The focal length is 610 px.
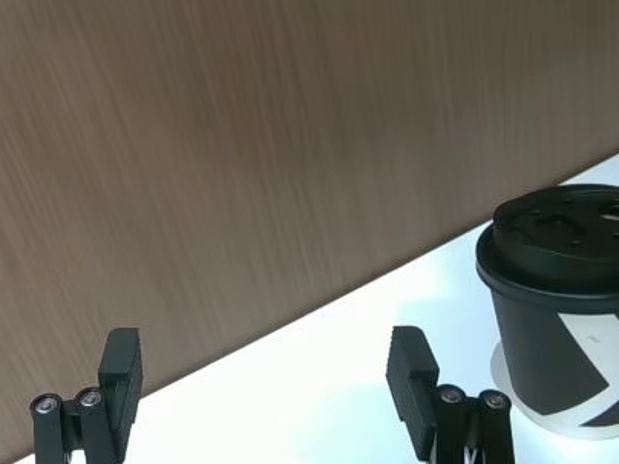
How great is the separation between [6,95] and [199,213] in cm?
13.8

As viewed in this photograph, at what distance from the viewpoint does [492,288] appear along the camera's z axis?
28.7cm

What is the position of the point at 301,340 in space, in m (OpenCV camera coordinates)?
(-0.007, 0.078, 0.435)

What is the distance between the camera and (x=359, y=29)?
41.2 centimetres

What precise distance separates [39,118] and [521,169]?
394 millimetres

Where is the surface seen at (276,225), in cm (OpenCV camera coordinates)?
(-2.4, -0.4, 42.7)

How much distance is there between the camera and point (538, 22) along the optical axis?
0.493 m

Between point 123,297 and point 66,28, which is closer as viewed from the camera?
point 66,28

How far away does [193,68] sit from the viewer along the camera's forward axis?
1.185 feet

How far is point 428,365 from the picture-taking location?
6.57 inches

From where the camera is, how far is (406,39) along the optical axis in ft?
1.425

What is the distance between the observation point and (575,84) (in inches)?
21.15

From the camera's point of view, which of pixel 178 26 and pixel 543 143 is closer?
pixel 178 26

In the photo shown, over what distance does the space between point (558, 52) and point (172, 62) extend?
0.331m

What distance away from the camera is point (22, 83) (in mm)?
314

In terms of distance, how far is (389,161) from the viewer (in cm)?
46.1

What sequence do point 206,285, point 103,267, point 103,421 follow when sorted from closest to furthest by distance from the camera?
point 103,421 < point 103,267 < point 206,285

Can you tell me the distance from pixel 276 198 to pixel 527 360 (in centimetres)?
19.4

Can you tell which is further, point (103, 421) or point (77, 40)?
point (77, 40)

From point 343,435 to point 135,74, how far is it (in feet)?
0.791

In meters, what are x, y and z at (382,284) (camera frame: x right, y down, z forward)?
(0.055, 0.040, 0.475)

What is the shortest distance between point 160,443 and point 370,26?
12.10 inches

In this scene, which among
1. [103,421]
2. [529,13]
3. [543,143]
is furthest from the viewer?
[543,143]
